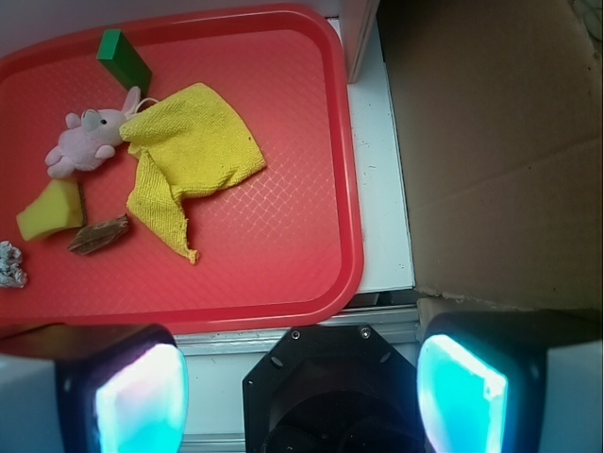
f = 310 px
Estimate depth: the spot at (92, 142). 26.8 cm.
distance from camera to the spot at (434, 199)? 23.3 cm.
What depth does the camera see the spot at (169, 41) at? 30.4 cm.
